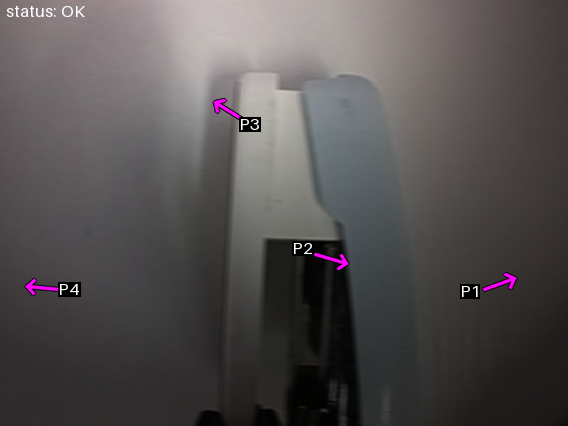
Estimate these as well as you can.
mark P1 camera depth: 5 in
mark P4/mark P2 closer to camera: mark P2
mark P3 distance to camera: 5 in
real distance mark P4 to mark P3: 3 in
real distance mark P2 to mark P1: 3 in
